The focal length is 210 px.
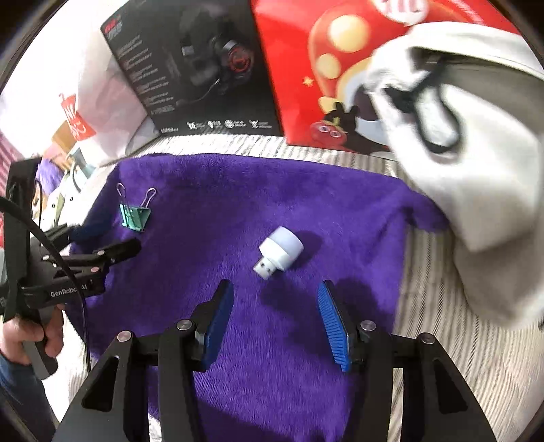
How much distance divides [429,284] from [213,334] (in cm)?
15.0

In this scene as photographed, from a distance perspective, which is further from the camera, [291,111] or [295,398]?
[291,111]

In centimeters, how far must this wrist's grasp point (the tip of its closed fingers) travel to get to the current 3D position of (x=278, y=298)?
1.3

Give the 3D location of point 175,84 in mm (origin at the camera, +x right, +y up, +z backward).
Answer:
(-120, 175, -183)

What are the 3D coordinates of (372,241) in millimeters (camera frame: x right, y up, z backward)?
(64, -7, -130)

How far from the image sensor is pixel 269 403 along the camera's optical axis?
10.5 cm

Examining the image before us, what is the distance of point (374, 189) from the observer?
0.126 meters

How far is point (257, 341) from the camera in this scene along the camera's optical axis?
0.127 meters

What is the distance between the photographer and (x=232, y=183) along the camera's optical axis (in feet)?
0.576

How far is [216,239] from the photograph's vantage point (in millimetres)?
169

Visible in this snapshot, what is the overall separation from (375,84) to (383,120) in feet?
0.078

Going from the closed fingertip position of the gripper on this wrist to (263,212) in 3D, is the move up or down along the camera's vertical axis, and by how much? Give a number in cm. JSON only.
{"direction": "up", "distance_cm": 5.2}

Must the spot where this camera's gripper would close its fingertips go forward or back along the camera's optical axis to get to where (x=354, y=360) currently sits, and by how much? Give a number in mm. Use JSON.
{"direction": "back", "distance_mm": 69}

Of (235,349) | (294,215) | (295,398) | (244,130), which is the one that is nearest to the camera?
(295,398)

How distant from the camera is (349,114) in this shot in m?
0.144

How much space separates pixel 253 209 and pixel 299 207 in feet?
0.128

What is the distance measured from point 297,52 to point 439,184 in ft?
0.438

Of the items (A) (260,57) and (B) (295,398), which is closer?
(B) (295,398)

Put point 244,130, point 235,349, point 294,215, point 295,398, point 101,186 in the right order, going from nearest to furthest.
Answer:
1. point 295,398
2. point 235,349
3. point 294,215
4. point 244,130
5. point 101,186

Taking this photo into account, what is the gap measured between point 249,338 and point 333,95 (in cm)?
19.1

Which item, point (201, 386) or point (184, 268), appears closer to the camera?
point (201, 386)

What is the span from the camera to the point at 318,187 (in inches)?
5.82

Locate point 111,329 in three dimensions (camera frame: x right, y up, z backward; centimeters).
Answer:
(-17.0, -10.1, -14.7)

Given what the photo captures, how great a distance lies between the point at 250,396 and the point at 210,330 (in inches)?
3.24

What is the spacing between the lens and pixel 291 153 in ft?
0.681

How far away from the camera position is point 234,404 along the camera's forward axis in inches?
4.21

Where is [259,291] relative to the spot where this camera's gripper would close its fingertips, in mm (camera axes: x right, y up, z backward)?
(-13, -6, -14)
